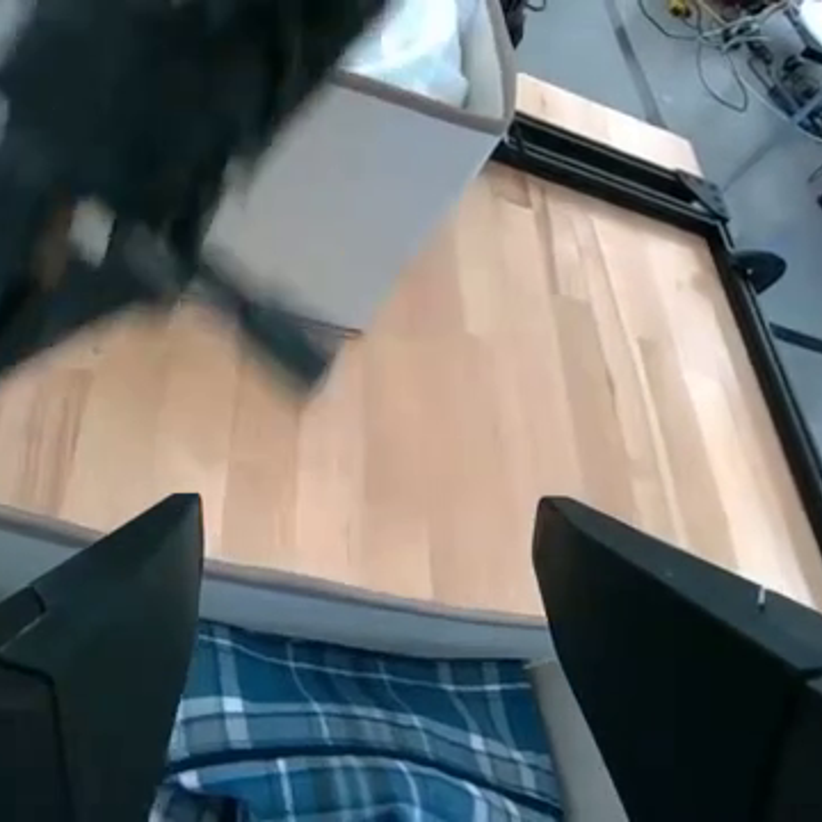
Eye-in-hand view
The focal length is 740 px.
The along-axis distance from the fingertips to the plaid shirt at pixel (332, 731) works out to 20 cm.
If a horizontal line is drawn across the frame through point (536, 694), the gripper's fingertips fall above it.
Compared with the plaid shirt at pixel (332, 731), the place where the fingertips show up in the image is higher.
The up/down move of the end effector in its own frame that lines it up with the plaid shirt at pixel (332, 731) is 23 cm down.
